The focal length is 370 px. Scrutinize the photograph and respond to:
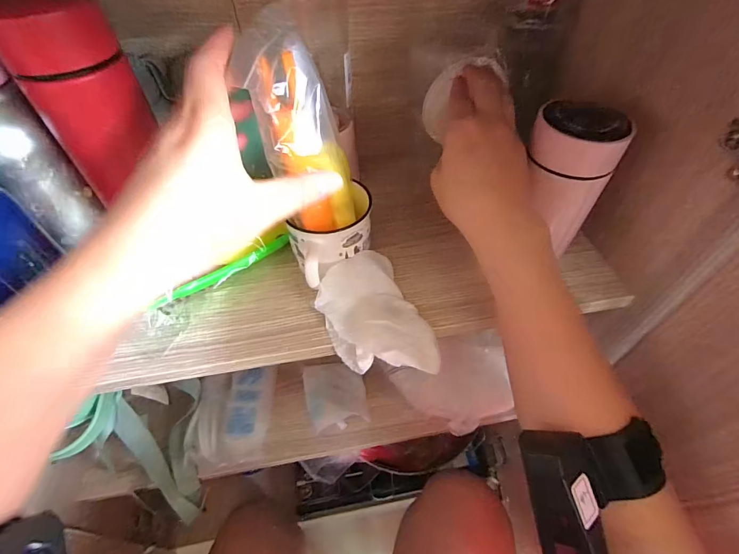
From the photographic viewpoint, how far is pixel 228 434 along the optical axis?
467 millimetres

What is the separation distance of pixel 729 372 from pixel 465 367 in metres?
0.275

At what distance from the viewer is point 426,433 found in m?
0.494

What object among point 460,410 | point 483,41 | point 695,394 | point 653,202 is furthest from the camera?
point 460,410

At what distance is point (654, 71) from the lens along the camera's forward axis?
0.267 metres

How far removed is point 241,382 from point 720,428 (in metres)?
0.483

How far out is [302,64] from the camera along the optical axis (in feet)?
0.702

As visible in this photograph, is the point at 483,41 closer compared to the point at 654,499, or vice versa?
the point at 654,499

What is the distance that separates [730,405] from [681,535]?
7.9 centimetres

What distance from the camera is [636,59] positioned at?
0.277m

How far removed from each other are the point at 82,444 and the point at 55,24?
14.00 inches

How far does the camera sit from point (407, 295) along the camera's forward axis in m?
0.317

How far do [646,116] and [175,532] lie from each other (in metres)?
0.829

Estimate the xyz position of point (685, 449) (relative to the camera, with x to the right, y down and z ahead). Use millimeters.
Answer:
(209, 114, 243)

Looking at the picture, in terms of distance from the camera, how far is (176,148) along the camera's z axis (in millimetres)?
165

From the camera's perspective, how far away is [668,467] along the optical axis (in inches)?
10.11

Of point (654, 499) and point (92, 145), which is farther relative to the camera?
point (92, 145)

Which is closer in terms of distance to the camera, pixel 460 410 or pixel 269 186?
pixel 269 186

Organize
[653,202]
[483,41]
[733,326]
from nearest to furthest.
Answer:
[733,326]
[653,202]
[483,41]

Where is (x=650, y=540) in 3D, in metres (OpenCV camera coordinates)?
(0.155, 0.145, 0.202)

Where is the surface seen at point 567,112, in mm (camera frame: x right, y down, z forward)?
(138, -115, 258)

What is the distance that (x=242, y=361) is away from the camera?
282 millimetres

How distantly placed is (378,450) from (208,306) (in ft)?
1.297
